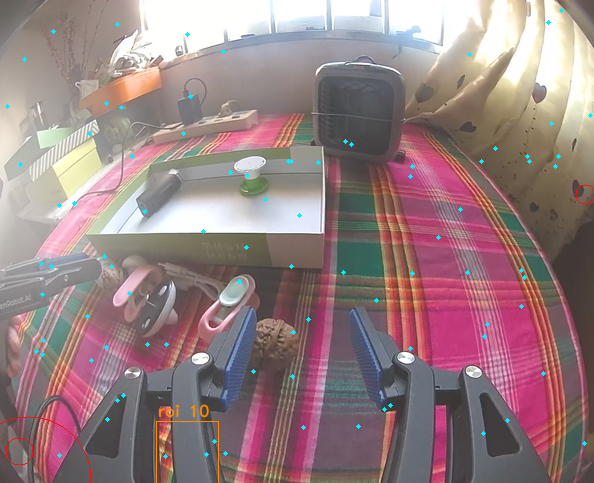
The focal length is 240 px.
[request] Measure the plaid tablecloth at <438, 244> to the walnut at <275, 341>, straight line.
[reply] ~6.4 inches
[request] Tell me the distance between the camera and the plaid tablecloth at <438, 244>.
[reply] ~7.4 inches
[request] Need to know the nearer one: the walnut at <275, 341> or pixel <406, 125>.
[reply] The walnut at <275, 341>
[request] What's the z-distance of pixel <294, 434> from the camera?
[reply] ~3.8 inches
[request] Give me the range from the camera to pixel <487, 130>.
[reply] ~15.1 inches
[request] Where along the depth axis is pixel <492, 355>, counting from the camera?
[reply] ~4.3 inches
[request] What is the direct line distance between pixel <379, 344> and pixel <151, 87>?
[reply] ~30.7 inches
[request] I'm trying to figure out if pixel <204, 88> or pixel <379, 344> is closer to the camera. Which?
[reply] Pixel <379, 344>
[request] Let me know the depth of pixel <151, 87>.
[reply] ~19.1 inches
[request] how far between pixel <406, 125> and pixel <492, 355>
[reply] ~19.7 inches
